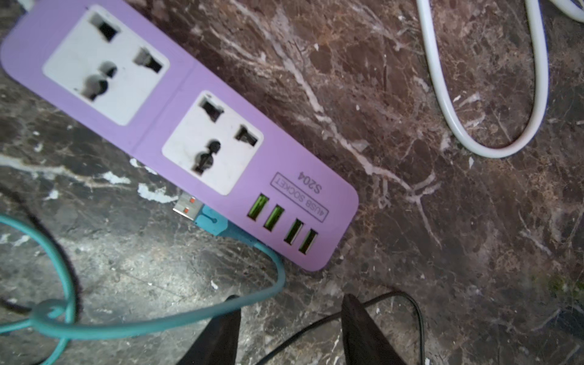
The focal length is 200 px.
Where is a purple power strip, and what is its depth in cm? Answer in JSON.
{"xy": [325, 206], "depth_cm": 10.8}
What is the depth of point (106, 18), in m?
0.084
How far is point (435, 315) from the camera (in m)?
0.166
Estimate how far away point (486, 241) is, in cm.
17.7
